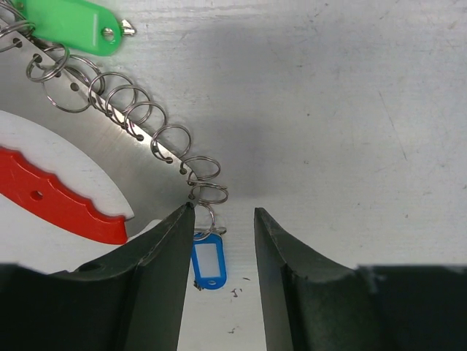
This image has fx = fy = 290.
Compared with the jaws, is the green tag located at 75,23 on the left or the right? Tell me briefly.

It's left for the green tag located at 75,23.

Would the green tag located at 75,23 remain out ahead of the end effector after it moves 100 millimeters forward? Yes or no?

no

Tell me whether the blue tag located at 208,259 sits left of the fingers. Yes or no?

yes

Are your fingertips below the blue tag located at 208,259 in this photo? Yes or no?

No.

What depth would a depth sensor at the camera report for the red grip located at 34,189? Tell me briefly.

Roughly 169 millimeters.

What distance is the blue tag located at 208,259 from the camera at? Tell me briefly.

It's about 197 millimeters away.

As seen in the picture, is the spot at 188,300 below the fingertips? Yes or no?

Yes.

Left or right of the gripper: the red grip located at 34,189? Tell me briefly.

left

